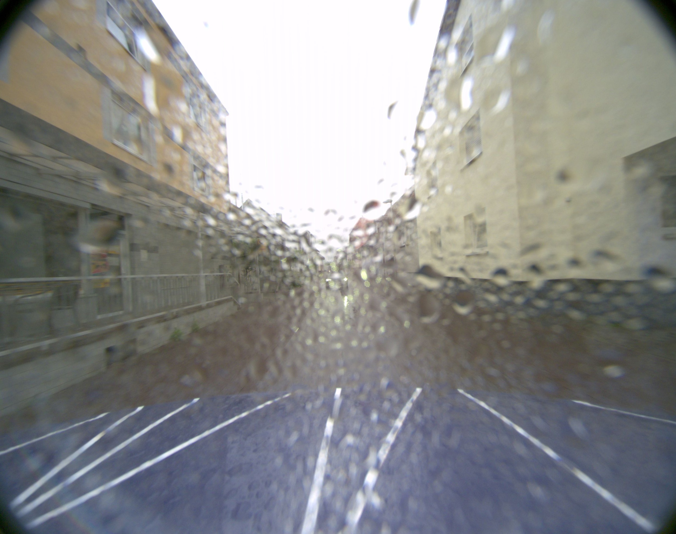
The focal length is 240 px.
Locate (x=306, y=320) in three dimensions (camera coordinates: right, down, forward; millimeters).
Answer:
(-1100, 1670, 7822)

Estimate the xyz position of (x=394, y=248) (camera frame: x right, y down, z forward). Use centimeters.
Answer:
(407, -156, 1753)

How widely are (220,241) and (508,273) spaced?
10.8m

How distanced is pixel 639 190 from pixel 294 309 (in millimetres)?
9558

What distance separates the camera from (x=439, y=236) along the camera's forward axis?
10679 mm

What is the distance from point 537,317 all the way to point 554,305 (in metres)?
0.47

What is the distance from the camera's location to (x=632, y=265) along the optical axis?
13.9 feet

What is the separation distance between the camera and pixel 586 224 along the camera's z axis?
4.97m

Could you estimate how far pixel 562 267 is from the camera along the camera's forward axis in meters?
5.29

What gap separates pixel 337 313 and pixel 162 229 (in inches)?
248

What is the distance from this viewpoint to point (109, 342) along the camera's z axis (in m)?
3.92

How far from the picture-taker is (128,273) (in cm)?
601

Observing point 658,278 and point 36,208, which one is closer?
point 658,278

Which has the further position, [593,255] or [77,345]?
[593,255]

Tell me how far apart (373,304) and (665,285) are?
7.64 m

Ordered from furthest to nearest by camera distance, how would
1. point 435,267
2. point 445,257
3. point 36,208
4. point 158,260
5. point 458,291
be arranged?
point 435,267
point 445,257
point 458,291
point 158,260
point 36,208

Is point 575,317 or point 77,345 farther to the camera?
point 575,317

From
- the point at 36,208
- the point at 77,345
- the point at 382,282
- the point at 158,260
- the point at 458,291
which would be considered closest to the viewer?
the point at 77,345

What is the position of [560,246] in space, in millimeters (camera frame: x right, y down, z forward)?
(4919, -508, 5288)

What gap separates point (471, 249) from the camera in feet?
25.1

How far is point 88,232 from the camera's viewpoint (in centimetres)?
515

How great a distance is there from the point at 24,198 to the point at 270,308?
7297 millimetres

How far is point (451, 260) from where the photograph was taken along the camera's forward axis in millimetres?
8802
